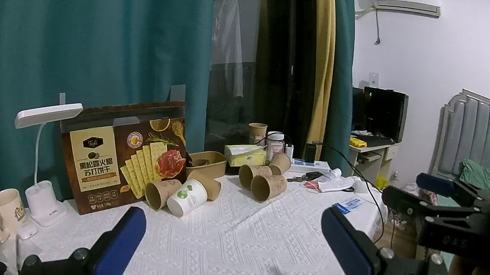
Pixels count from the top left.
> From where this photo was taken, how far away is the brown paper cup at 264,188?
roughly 57 cm
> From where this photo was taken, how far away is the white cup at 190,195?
roughly 48 cm
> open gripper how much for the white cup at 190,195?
roughly 6 cm
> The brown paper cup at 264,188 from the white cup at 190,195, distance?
roughly 20 cm
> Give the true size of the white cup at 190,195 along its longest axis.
roughly 10 cm
